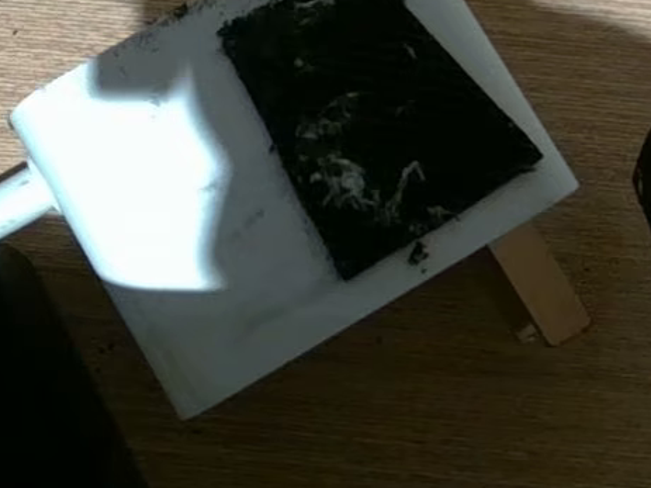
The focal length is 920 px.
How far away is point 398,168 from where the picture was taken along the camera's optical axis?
0.101 metres

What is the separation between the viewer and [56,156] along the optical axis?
0.102 meters

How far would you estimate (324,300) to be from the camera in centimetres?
10.2

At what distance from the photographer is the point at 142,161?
10.2 centimetres

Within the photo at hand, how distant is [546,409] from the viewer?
5.26 inches

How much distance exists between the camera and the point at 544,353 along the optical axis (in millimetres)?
134

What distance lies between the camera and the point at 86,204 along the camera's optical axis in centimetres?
10.2

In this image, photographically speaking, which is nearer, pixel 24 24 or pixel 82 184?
pixel 82 184

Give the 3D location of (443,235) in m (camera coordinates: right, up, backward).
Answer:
(0.013, 0.001, -0.102)

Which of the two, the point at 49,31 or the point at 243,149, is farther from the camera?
the point at 49,31

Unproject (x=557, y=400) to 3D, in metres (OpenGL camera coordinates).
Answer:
(0.032, -0.022, -0.134)

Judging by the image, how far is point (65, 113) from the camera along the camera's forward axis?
10.2 centimetres

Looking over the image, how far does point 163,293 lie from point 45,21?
0.053 metres

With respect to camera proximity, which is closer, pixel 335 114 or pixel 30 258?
pixel 335 114

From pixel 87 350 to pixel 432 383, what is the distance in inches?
1.92

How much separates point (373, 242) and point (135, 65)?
3.4 centimetres

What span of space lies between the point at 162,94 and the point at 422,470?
0.065m

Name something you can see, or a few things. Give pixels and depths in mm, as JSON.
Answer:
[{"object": "adapter", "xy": [159, 234], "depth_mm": 101}]
